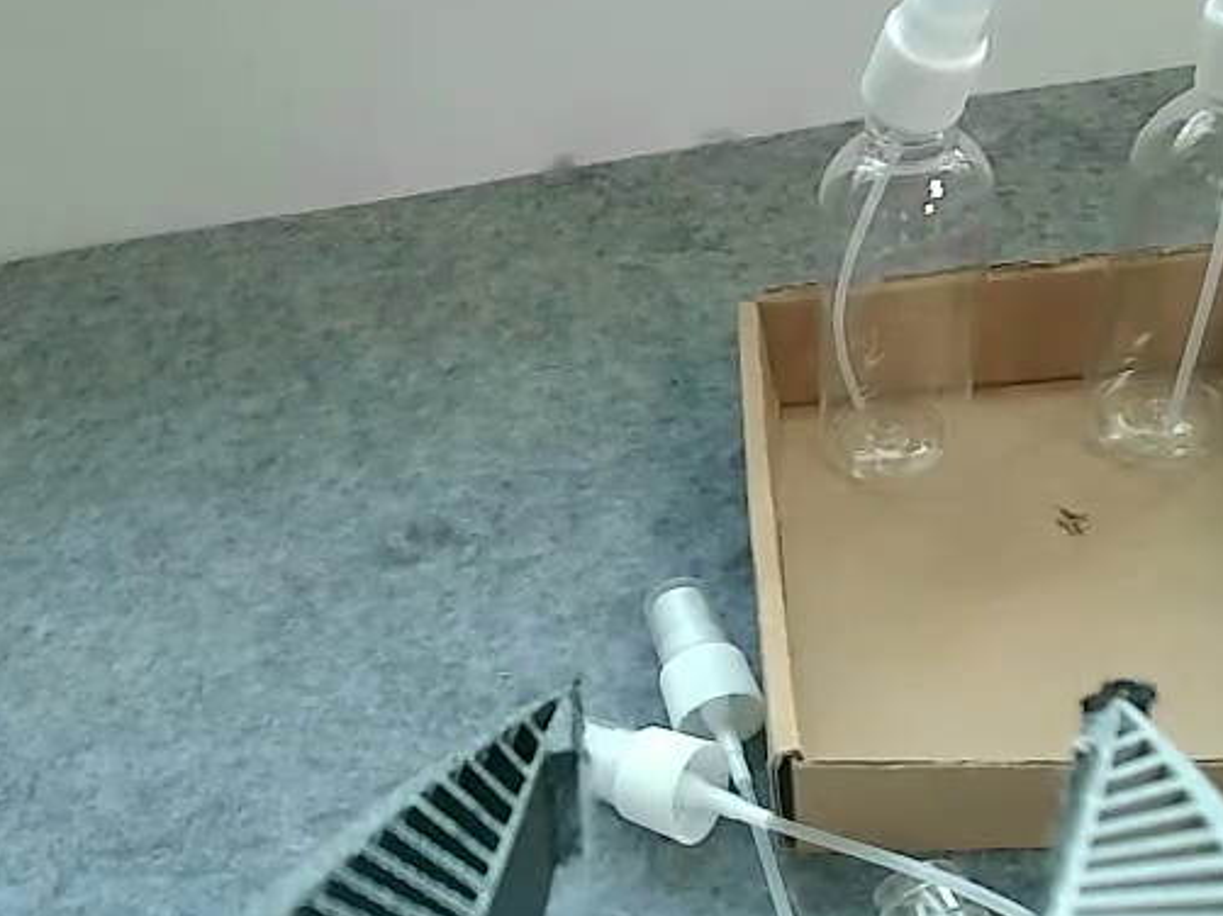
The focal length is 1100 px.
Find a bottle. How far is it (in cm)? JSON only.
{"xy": [907, 196], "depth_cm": 25.1}
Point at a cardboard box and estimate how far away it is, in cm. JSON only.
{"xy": [939, 622], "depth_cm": 27.8}
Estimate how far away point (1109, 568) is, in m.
0.281
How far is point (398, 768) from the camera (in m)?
0.278
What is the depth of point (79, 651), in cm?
32.2
